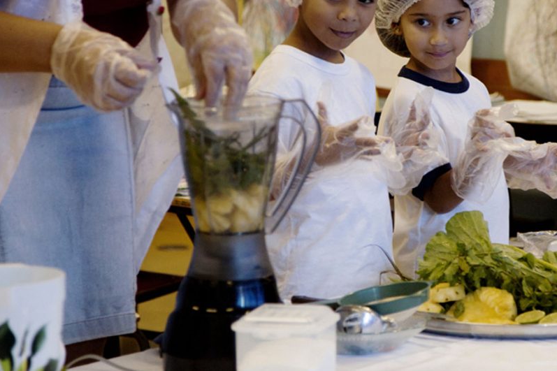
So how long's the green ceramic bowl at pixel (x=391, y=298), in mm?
It measures roughly 126 mm.
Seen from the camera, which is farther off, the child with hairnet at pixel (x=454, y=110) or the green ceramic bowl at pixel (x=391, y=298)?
The child with hairnet, by depth.
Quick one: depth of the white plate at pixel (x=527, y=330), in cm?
Roughly 204.3 cm.
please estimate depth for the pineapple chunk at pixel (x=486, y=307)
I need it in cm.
211.1 cm, roughly.
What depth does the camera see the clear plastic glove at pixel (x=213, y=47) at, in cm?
Its depth is about 190.7 cm.
